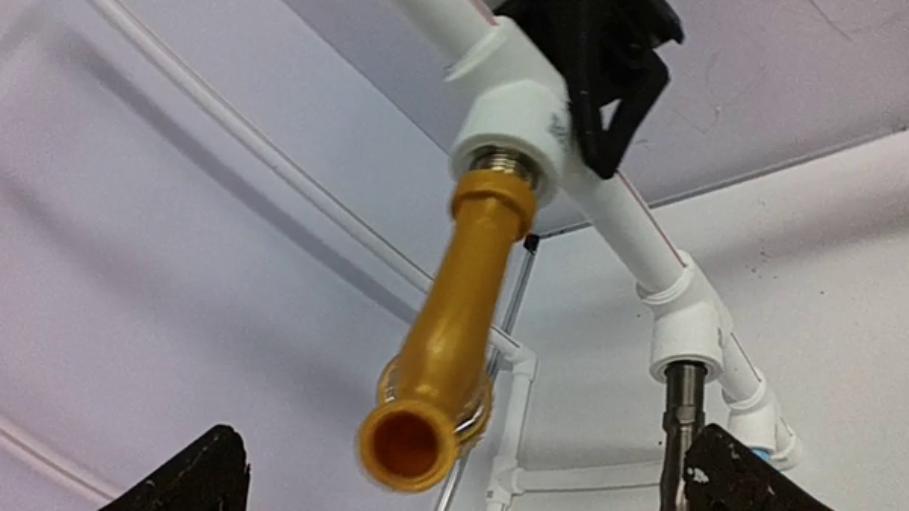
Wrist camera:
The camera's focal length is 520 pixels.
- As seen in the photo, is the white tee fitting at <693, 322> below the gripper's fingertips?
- No
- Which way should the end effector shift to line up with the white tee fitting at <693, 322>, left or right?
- Right
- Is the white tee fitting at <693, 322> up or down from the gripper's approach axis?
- Down
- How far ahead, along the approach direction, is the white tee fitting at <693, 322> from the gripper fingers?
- 12.0 centimetres
